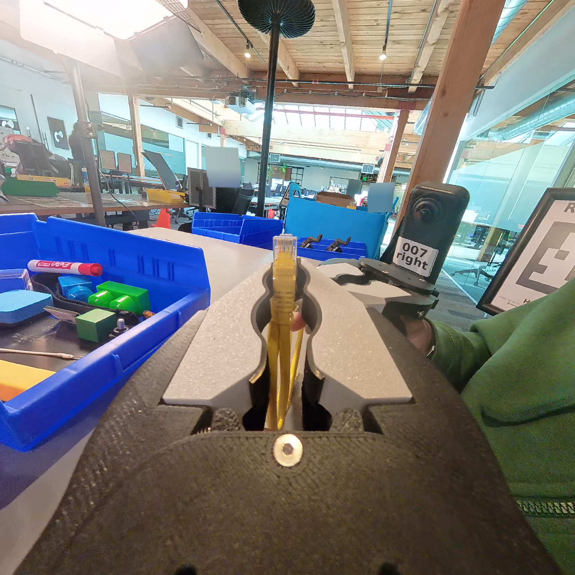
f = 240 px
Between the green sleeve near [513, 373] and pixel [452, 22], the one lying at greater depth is pixel [452, 22].
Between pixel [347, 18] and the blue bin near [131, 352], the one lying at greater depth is pixel [347, 18].
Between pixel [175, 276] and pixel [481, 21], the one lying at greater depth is pixel [481, 21].
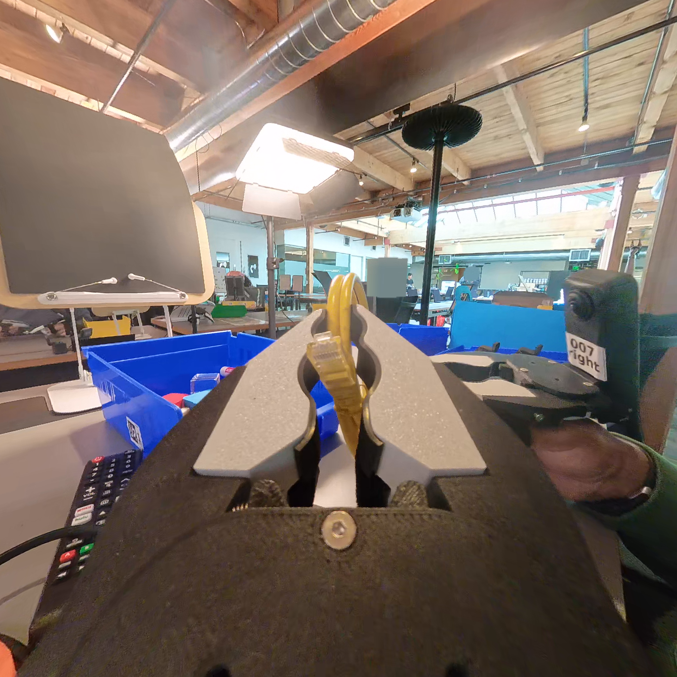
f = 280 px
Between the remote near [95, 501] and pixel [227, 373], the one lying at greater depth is pixel [227, 373].
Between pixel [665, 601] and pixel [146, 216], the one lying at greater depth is pixel [146, 216].
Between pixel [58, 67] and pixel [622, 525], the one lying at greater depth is pixel [58, 67].
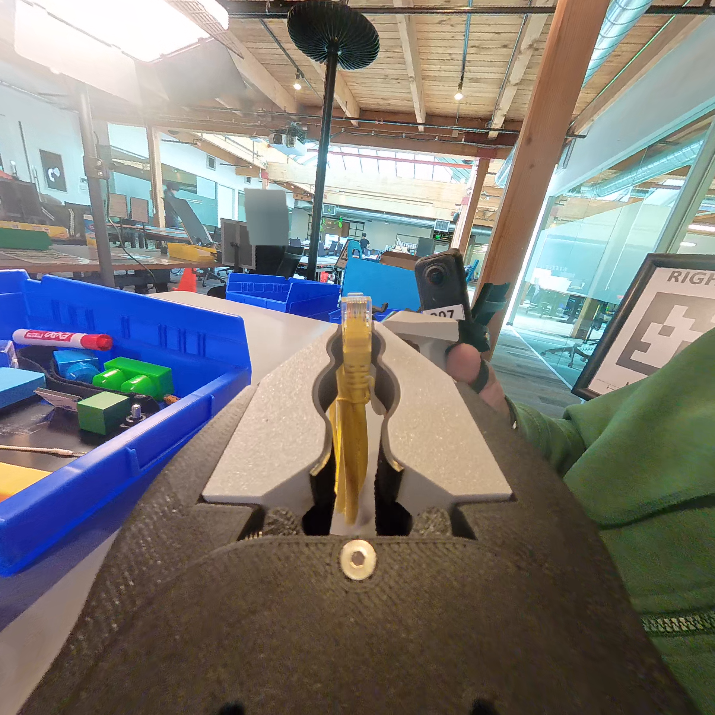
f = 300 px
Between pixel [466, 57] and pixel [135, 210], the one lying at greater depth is pixel [135, 210].
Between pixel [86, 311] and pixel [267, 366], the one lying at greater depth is pixel [267, 366].
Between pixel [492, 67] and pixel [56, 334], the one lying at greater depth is pixel [492, 67].
